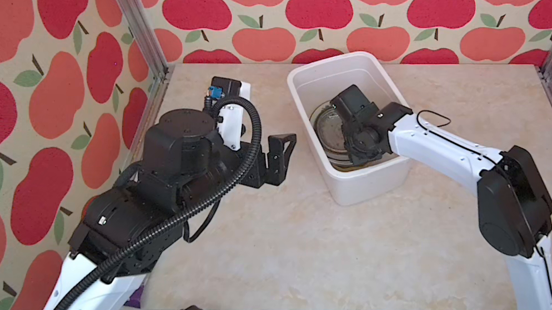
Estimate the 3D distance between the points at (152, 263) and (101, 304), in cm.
5.6
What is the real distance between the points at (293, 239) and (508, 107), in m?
0.699
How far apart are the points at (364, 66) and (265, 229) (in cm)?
45.6
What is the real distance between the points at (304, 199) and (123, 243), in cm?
59.9
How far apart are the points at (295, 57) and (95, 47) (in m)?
0.531
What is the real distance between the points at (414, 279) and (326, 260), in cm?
18.7
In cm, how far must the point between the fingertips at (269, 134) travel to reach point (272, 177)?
9.9
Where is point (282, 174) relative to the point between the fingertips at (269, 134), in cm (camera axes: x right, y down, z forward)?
3.1, 4.9, -8.5
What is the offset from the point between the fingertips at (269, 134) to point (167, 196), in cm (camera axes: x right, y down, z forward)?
-7.4, 5.1, -20.8
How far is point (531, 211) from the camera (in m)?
0.559
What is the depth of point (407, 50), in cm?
124.0
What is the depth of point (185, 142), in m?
0.420
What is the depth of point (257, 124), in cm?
44.1
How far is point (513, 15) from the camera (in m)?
1.137
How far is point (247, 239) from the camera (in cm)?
91.3
